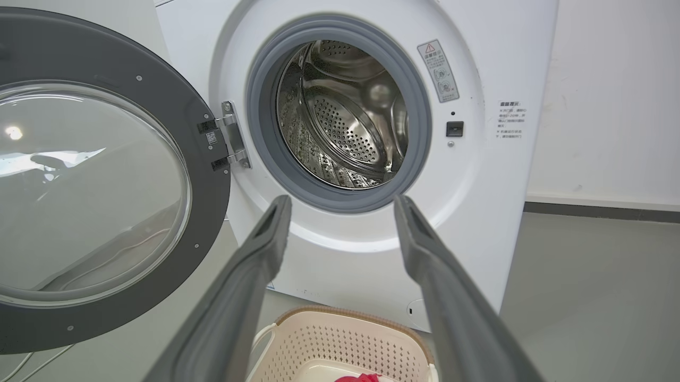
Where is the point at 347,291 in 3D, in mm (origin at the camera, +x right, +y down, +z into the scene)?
(24, 242, 618)

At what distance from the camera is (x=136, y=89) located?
387mm

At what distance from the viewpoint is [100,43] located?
0.348 metres

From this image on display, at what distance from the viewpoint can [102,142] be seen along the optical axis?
36.4 centimetres

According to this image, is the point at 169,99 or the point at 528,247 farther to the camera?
the point at 528,247

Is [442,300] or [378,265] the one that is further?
[378,265]

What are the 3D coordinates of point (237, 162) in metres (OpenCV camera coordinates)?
(-0.215, -0.056, 0.567)

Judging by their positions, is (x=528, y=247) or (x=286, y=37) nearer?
(x=286, y=37)

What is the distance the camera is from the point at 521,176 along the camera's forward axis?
1.157 feet

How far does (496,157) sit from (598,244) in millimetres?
729

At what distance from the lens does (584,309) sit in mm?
598

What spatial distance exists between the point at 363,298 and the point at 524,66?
527 millimetres

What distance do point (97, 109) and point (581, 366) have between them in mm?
956

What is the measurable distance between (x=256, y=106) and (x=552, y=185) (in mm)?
965

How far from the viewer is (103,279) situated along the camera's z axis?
15.33 inches

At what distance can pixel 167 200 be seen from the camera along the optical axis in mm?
442

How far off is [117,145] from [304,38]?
0.319 meters

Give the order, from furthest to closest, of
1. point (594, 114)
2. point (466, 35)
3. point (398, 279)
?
1. point (594, 114)
2. point (398, 279)
3. point (466, 35)

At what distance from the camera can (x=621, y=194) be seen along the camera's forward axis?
0.797 m

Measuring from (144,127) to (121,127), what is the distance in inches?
1.10

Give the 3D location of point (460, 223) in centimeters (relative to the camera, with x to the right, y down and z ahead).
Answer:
(19.8, 5.6, 42.1)

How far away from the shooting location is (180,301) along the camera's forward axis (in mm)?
812

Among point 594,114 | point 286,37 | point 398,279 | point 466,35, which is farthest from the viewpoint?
point 594,114
